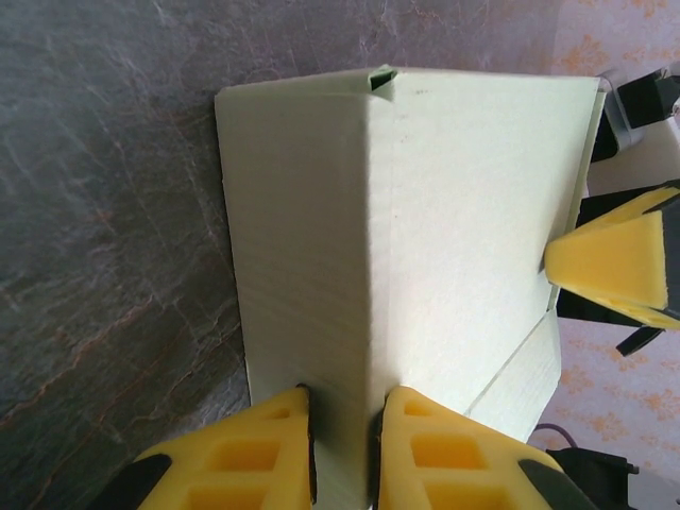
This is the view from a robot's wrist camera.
Q: Give me the range from the camera to pixel 513,256.
(1) 56 cm
(2) 27 cm
(3) 13 cm
A: 3
Q: Which is nearest the camera out of pixel 674,362 and pixel 590,124?
(1) pixel 590,124
(2) pixel 674,362
A: 1
Q: How far from the camera would you say pixel 75,414 is?
(1) 7 cm
(2) 3 cm
(3) 5 cm
A: 1
Q: Not the pixel distance, the real one: how far is pixel 513,256 from pixel 590,124?
(1) 8 cm
(2) 18 cm
A: 1
Q: Which of the two, pixel 277,300 or pixel 512,329, is further from the camera?
(1) pixel 512,329
(2) pixel 277,300
A: 1
Q: What is the true 3D distance from pixel 674,362 to pixel 277,300?
(1) 36 cm
(2) 74 cm
A: 2
Q: the camera and pixel 336,393 more than 17 cm apart?
(1) Yes
(2) No
A: 2
Q: Roughly how far is pixel 75,414 from pixel 336,393 in the actual scene?
(1) 8 cm
(2) 13 cm
(3) 4 cm
(4) 3 cm
A: 3
